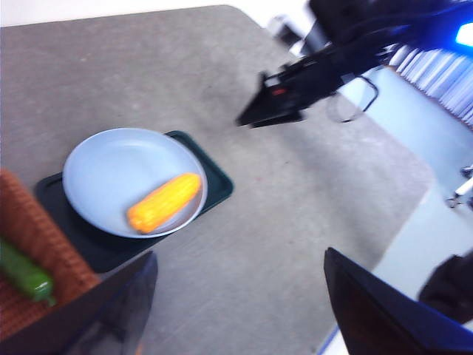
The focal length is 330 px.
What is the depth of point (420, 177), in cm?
85.5
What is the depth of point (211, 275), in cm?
48.9
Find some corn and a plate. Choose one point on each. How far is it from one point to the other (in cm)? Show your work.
Corn: at (164, 202), depth: about 50.3 cm
Plate: at (111, 166), depth: about 54.3 cm
Gap in the image plane: about 10.9 cm
Depth gap = 54.3 - 50.3 = 4.0 cm
Straight-line distance = sqrt(gap in the image plane^2 + depth gap^2) = sqrt(10.9^2 + 4.0^2) = 11.6 cm
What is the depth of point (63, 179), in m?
0.498
